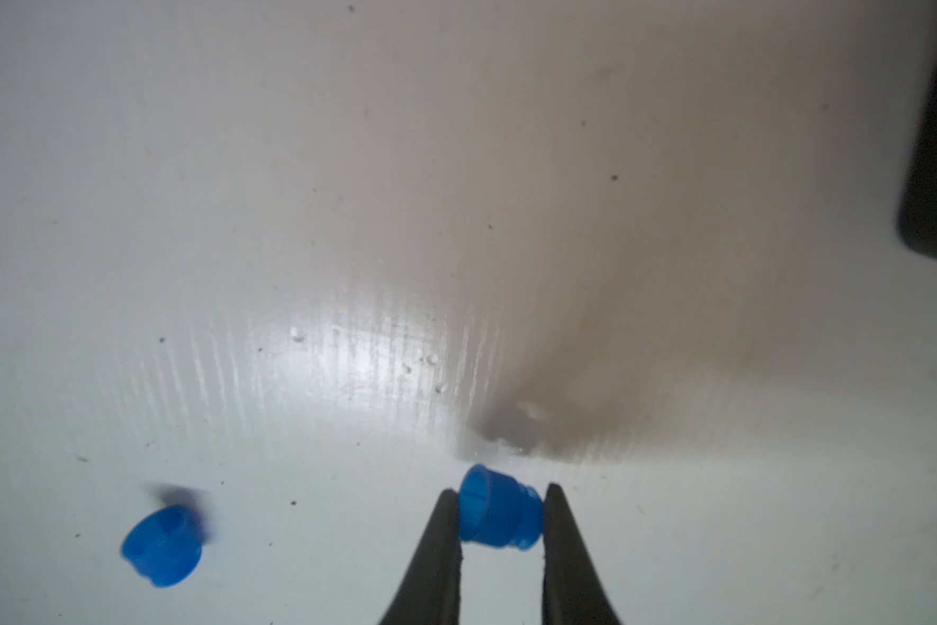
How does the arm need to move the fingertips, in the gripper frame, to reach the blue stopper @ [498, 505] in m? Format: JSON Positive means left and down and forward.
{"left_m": -0.001, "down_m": -0.010, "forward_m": -0.006}
